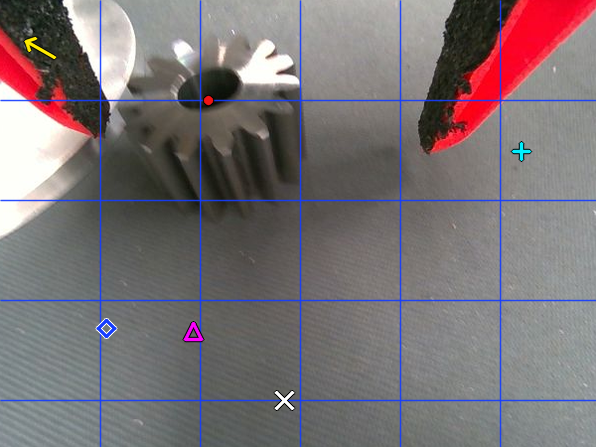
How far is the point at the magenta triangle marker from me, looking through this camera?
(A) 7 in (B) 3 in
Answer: B
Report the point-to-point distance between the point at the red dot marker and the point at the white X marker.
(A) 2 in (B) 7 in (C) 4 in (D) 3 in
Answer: D
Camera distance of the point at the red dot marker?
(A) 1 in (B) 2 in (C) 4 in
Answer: C
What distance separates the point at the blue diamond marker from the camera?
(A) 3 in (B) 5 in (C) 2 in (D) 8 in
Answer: A
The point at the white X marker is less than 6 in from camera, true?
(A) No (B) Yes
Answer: B
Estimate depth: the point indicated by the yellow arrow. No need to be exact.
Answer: 3 in.
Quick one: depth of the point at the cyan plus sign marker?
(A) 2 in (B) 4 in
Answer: B
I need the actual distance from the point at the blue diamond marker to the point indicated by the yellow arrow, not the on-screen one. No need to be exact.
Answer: 2 in.
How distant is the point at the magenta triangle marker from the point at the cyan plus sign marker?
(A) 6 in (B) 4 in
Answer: B
